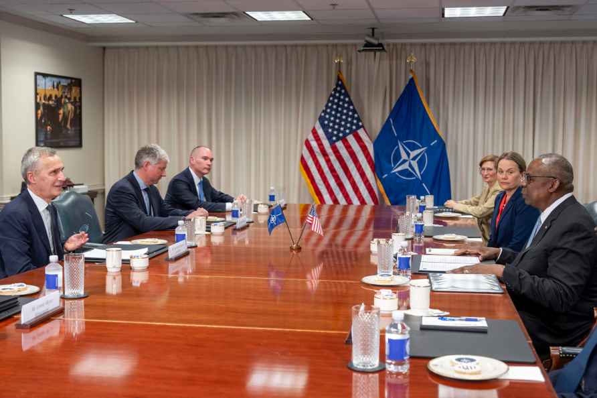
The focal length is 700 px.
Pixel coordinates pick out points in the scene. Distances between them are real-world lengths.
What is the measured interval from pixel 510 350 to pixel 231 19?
6560 mm

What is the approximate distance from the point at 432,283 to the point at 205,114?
674 centimetres

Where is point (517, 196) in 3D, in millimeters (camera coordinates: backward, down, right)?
(-4660, -16, 1452)

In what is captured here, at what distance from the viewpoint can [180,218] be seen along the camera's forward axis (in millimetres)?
5082

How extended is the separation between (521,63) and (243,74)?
3523 millimetres

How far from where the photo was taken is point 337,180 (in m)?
8.95

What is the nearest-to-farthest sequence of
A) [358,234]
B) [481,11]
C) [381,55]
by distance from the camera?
[358,234] → [481,11] → [381,55]

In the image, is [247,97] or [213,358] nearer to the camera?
[213,358]

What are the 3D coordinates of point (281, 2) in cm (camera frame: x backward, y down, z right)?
(-692, -194, -17)

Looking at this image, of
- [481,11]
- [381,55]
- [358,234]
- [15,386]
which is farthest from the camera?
[381,55]

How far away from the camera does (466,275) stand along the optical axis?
325cm

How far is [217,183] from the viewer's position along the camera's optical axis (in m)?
9.45

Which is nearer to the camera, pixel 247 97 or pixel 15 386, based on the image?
pixel 15 386

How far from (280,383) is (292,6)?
5.81m

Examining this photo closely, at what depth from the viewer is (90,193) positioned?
9.04m

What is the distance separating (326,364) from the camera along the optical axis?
199cm

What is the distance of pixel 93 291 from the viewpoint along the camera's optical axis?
2900 mm

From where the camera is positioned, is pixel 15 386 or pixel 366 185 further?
pixel 366 185

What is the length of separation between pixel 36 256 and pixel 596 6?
596 cm

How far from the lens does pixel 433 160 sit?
8.72 m

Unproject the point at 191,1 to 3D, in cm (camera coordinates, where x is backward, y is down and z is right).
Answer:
(-689, -194, -106)

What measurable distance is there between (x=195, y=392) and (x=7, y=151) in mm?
6506

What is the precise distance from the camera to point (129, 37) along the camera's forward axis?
927cm
